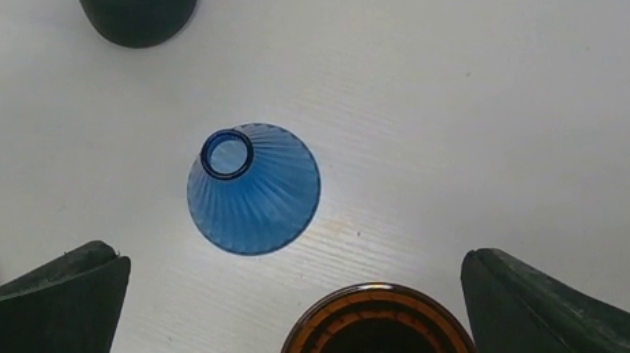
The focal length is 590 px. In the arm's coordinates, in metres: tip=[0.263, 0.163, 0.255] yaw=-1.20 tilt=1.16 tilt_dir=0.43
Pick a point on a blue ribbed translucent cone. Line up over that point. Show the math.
Blue ribbed translucent cone: pixel (252, 184)
Where the gripper would land: (340, 303)
Error right in the image ≈ -0.053 m
Error up in the image ≈ 0.073 m
Image right, in the arm's axes = (cos(yaw), sin(yaw)) = (cos(-1.20), sin(-1.20)) = (0.362, -0.932)
Image up, in the arm's axes = (-sin(yaw), cos(yaw)) = (0.932, 0.362)
Move = error right × image right + error up × image up = -0.053 × (0.362, -0.932) + 0.073 × (0.932, 0.362) = (0.049, 0.076) m
Target = tip + move = (0.263, 0.163) + (0.049, 0.076) = (0.312, 0.239) m
Length of the move = √(0.049² + 0.076²) = 0.090 m
Already lined up (within 0.02 m)? 0.090 ≥ 0.02, so no
